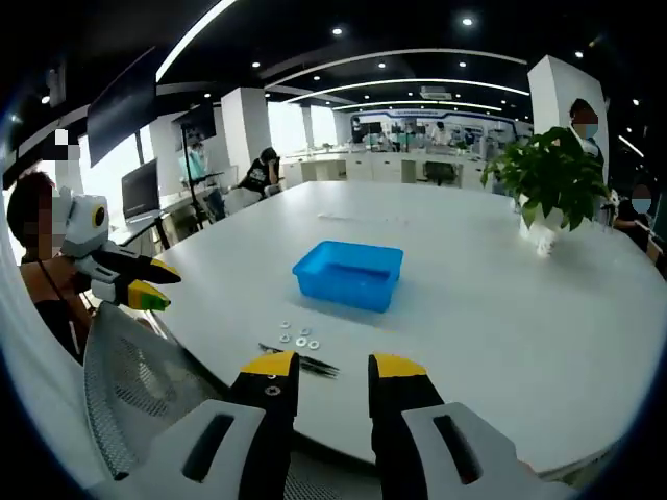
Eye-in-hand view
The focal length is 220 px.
the surface at (459,119) to the surface at (386,179) depth separation (feet) ... 5.4
the surface at (402,355) observed depth (feet) ... 0.8
the surface at (376,199) z distance from camera (feet) ... 2.9
larger camera distance the surface at (257,265) or the surface at (283,148) ... surface at (283,148)
